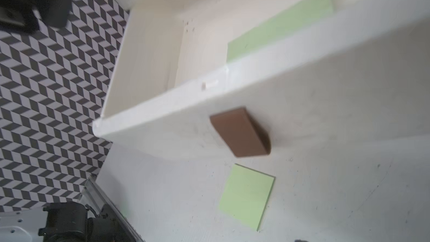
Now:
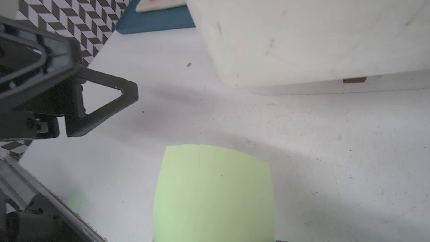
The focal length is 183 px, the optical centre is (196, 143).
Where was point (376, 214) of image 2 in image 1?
[307, 226]
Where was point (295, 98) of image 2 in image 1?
hidden
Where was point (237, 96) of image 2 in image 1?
hidden
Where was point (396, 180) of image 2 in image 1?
[327, 196]
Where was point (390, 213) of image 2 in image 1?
[318, 225]
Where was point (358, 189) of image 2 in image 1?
[296, 204]
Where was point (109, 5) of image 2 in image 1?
hidden
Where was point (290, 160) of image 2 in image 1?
[249, 179]
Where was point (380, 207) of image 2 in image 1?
[311, 220]
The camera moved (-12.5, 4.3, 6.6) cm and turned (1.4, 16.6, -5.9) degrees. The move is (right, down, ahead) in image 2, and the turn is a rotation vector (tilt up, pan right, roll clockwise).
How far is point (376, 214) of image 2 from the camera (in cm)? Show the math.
Same point in image 1: (307, 226)
Lens distortion: small, but non-square pixels can throw off triangulation
Depth ≈ 18.3 cm
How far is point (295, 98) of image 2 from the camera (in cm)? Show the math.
Same point in image 1: hidden, so can't triangulate
Depth ≈ 25.9 cm
